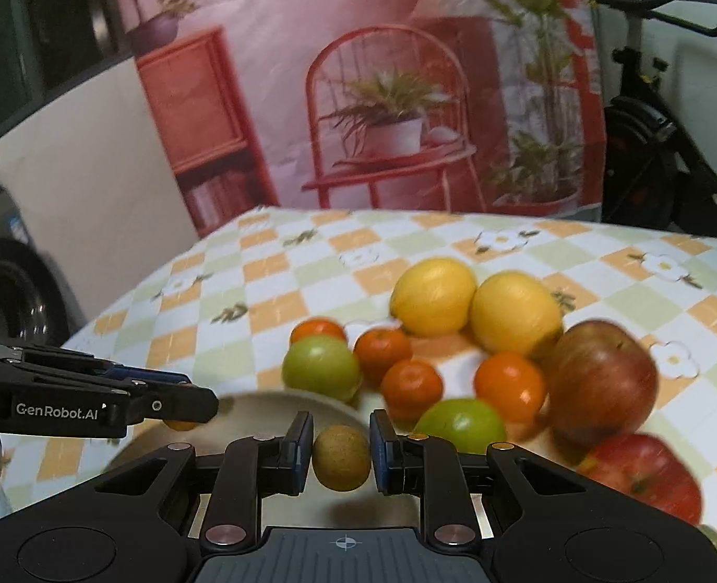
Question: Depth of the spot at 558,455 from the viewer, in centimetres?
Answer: Its depth is about 17.6 centimetres.

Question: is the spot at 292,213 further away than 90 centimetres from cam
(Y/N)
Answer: N

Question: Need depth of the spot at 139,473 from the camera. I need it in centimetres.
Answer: I'd say 7.0 centimetres.

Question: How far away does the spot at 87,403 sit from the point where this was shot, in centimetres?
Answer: I'd say 11.3 centimetres.

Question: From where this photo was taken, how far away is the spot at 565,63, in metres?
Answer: I'd estimate 0.886 metres.

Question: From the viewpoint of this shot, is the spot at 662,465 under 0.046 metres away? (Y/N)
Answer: N

